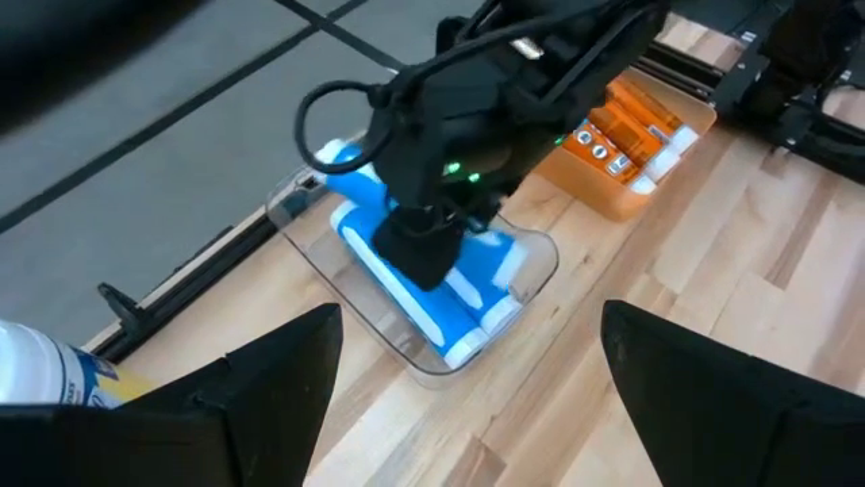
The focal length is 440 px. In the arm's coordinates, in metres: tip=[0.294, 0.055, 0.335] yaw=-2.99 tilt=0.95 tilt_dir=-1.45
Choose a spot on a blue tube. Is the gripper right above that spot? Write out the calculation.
Blue tube: pixel (457, 338)
Going straight down, the gripper lands at: (431, 486)
Gap right in the picture ≈ 0.020 m
Gap up in the picture ≈ 0.114 m
Picture right, in the arm's axes = (cos(yaw), sin(yaw)) = (cos(-2.99), sin(-2.99)) = (-0.989, -0.151)
Picture up, in the arm's axes = (-sin(yaw), cos(yaw)) = (0.151, -0.989)
Move = gap right × picture right + gap up × picture up = 0.020 × (-0.989, -0.151) + 0.114 × (0.151, -0.989) = (-0.003, -0.116) m
New position = tip + move = (0.294, 0.055) + (-0.003, -0.116) = (0.291, -0.061) m
Length of the move = √((-0.003)² + (-0.116)²) = 0.116 m
Lined up (within 0.02 m)? 0.116 ≥ 0.02, so no
